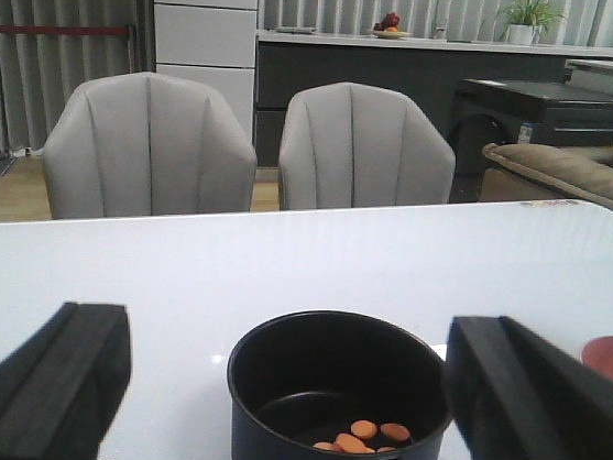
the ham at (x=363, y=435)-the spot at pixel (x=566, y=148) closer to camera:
ham at (x=363, y=435)
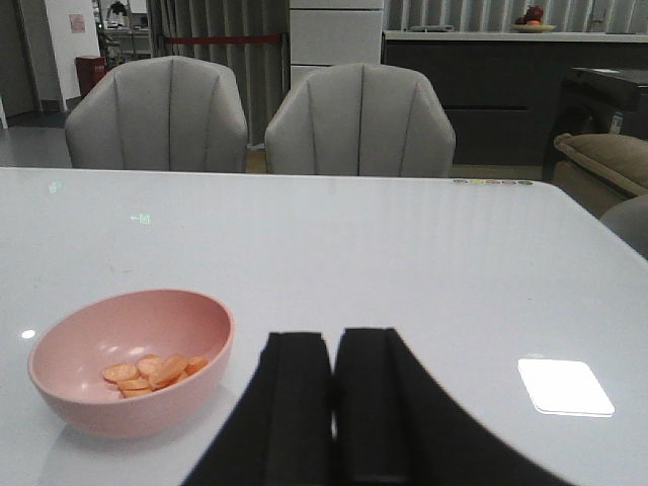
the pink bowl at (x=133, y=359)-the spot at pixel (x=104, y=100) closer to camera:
pink bowl at (x=133, y=359)
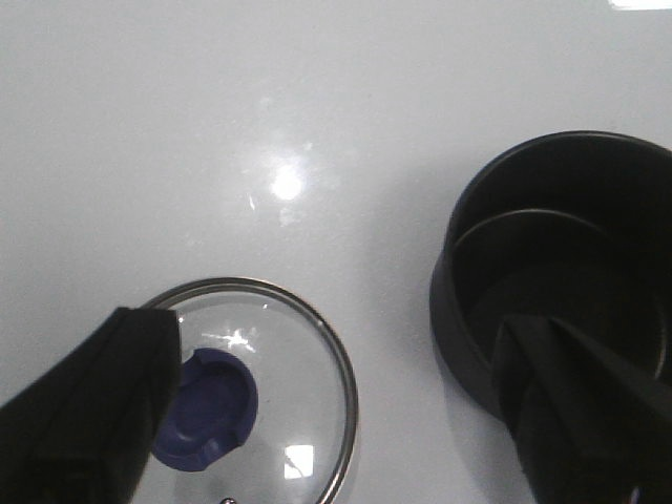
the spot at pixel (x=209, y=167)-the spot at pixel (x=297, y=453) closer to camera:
spot at pixel (x=297, y=453)
